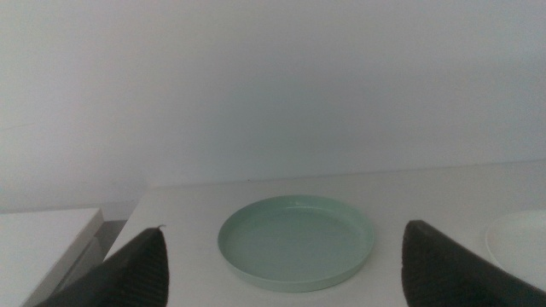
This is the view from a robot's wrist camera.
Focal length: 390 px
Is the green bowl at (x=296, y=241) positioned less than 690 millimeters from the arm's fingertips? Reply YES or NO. YES
